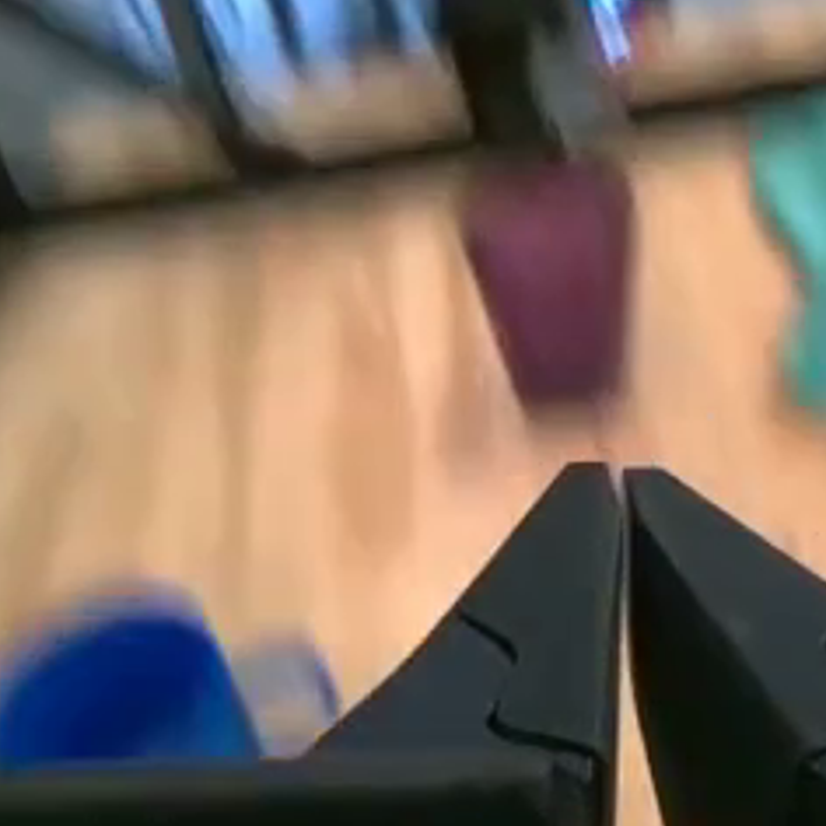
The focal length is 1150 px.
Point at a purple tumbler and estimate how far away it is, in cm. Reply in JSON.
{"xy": [551, 211], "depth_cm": 53.7}
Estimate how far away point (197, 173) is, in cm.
81.5
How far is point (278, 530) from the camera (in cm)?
56.5
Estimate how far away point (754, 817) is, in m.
0.071
